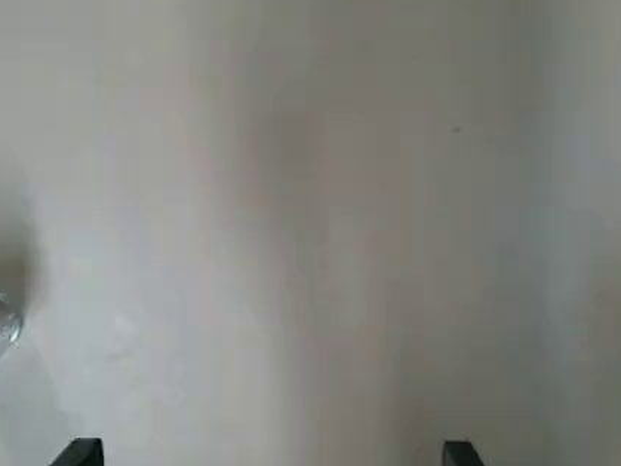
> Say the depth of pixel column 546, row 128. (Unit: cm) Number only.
54.9
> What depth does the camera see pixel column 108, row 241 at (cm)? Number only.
49.3
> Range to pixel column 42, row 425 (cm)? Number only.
50.5
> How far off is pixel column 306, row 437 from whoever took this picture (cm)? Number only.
55.2
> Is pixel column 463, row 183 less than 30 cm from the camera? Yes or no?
No
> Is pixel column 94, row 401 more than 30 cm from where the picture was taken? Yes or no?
Yes
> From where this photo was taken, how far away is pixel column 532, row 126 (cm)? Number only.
54.6
